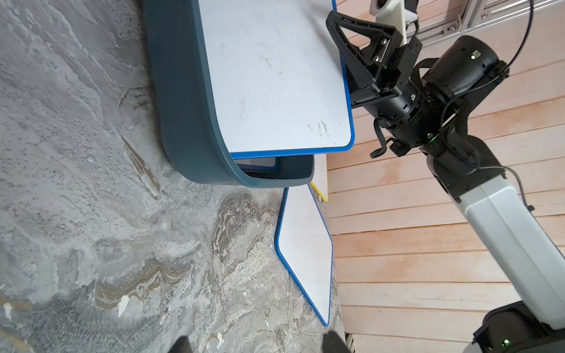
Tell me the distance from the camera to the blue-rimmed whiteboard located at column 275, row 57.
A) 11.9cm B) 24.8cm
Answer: B
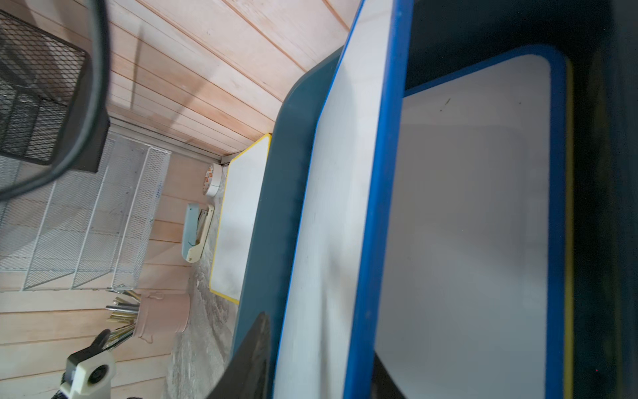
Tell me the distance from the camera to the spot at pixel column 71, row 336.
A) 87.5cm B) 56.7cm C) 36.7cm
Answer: B
